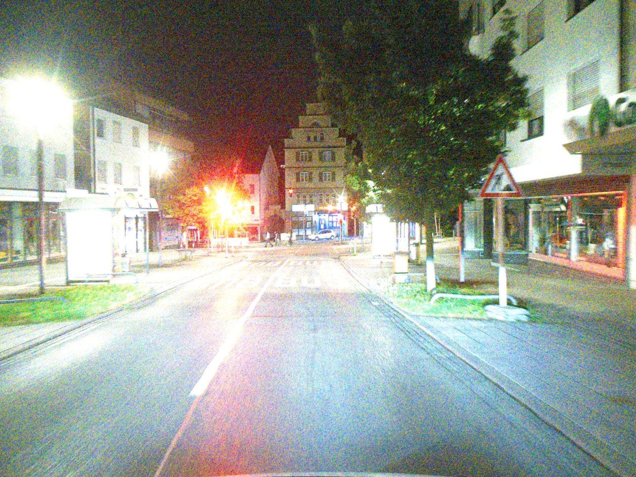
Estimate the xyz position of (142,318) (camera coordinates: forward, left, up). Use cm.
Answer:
(1287, 354, -153)

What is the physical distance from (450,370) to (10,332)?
24.7 feet

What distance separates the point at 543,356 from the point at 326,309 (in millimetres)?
6065

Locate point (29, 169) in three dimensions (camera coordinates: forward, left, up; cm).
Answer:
(3575, 1620, 366)

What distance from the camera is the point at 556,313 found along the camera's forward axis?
1136 centimetres

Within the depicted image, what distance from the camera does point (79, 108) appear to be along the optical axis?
4290 centimetres

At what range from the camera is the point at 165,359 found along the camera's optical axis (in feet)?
26.9

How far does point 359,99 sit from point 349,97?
0.23 meters

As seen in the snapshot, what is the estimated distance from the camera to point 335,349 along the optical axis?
869 cm

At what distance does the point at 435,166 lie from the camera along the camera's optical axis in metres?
14.2

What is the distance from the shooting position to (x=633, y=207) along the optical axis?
15349 mm

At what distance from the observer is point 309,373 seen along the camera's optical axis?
7.20 meters

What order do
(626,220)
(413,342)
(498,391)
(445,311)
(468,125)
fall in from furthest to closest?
(626,220), (468,125), (445,311), (413,342), (498,391)

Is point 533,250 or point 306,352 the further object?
point 533,250

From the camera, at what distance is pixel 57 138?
38.6m

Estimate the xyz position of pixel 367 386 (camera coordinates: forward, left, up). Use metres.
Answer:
(6.67, -0.51, -1.46)

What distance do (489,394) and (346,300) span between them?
9.06 meters

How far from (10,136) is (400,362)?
106 ft

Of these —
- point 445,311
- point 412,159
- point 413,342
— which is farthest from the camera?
point 412,159

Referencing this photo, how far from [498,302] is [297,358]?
587cm

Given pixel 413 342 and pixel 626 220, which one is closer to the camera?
pixel 413 342

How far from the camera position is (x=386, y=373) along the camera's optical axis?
7.35 metres

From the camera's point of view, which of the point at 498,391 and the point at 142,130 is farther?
the point at 142,130
